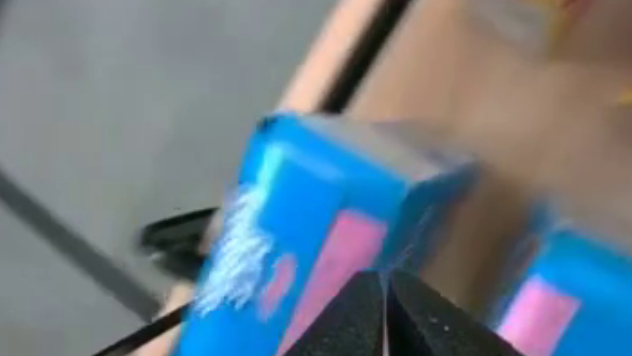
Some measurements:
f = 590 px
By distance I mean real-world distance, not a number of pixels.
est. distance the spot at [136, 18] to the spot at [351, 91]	115.5 cm
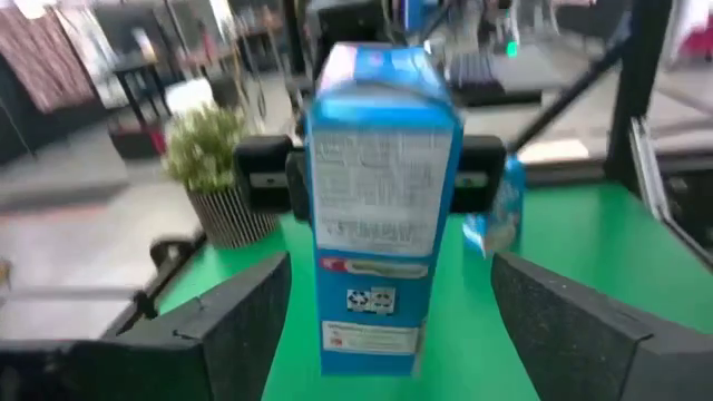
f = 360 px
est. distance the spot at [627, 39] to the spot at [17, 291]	305.1 cm
